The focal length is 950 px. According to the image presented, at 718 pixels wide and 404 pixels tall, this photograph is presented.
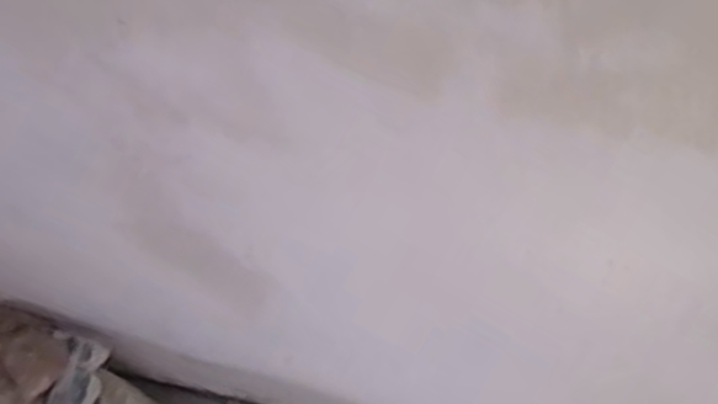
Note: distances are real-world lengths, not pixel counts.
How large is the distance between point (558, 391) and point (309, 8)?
1.651ft

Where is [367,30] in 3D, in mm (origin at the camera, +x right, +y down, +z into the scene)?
(6, -81, 468)

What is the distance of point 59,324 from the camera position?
1263 millimetres

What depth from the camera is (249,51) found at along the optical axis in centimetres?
53.0

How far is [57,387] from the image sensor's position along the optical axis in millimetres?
1225

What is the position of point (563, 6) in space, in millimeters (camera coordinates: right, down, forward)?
(86, -81, 398)

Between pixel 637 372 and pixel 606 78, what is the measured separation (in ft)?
1.382

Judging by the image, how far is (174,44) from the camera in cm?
54.4

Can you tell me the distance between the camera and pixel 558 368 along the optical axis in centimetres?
83.6

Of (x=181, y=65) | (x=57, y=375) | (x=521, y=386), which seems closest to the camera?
(x=181, y=65)

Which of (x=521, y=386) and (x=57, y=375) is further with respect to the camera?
(x=57, y=375)

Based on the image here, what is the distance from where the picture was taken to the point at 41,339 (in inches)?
49.14

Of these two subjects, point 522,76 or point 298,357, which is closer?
point 522,76

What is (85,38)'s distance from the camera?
0.571 metres

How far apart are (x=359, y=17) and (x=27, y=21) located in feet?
0.747

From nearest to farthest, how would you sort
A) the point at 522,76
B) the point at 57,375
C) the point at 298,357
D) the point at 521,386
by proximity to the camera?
the point at 522,76 < the point at 521,386 < the point at 298,357 < the point at 57,375

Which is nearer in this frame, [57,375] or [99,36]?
[99,36]

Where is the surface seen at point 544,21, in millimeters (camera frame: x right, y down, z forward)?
(82, -78, 413)

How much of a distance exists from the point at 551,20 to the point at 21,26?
0.330 meters

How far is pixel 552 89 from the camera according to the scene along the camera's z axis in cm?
45.7

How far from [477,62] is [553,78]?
3.7cm

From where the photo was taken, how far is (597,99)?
451mm

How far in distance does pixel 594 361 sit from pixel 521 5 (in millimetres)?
469
